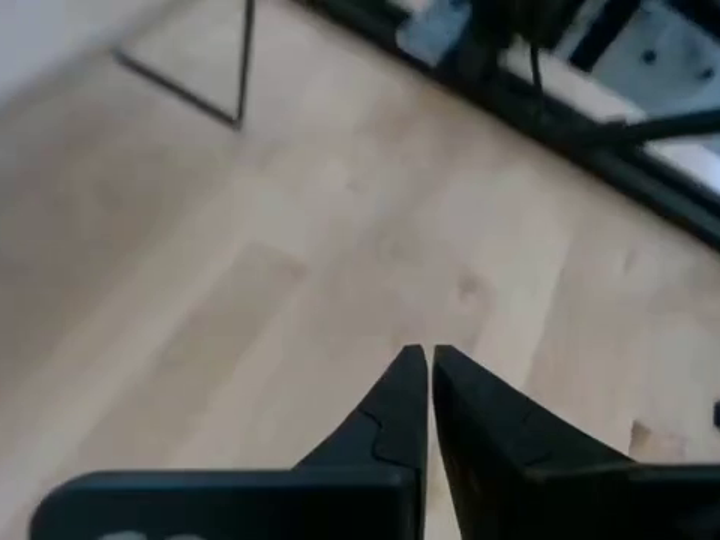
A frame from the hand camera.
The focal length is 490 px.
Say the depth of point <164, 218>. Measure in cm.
34.4 centimeters
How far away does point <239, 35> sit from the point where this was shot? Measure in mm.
455 millimeters
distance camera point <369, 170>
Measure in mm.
415 millimeters
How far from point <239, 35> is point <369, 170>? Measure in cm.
18.4 centimeters
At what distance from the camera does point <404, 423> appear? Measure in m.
0.069 meters
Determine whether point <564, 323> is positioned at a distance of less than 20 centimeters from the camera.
no
